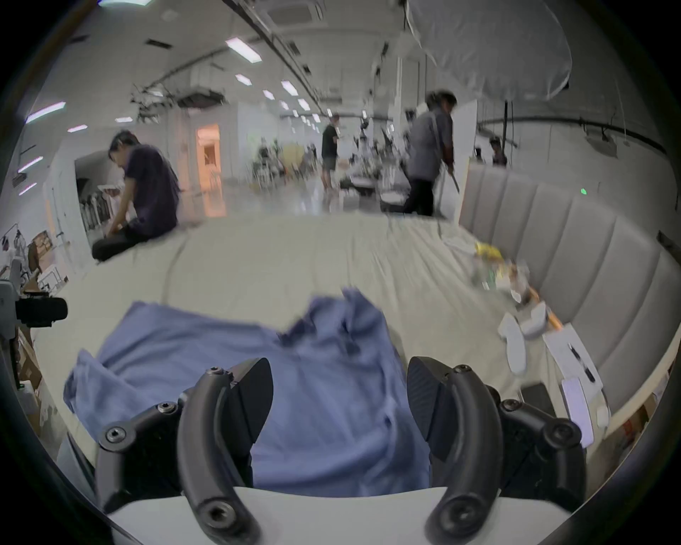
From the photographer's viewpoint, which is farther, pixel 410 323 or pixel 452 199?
pixel 452 199

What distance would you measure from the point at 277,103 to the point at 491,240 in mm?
7553

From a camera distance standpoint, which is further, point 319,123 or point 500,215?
point 319,123

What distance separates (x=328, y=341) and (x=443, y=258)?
18.84 inches

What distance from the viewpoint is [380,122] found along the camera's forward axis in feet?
17.854

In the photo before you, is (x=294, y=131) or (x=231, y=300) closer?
(x=231, y=300)

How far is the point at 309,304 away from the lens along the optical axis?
1.300 feet

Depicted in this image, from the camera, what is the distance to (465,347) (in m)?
0.313

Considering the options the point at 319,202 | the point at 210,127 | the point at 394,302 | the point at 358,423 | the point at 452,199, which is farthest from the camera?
the point at 210,127

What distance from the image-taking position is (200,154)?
5.241m

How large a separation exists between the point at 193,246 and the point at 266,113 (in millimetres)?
7159

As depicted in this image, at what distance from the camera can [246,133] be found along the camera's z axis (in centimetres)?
524.1

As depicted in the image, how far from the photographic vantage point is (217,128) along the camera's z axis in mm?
4917

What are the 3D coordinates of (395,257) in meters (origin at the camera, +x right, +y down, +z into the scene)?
(0.165, -0.045, 0.594)

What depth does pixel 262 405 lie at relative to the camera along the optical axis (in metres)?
0.069

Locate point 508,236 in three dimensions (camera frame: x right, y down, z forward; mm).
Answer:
(626, -135, 577)

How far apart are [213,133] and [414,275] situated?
805.7 cm

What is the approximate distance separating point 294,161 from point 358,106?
9.489 ft

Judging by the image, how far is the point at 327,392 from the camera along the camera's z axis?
0.821 ft

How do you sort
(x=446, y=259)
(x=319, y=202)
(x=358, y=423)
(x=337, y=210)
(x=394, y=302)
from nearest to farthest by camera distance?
(x=358, y=423) < (x=394, y=302) < (x=446, y=259) < (x=337, y=210) < (x=319, y=202)

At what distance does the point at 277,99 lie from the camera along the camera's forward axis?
4.914 m

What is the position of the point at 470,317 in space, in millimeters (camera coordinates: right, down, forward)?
(285, 99, 379)

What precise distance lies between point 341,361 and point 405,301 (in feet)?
0.689
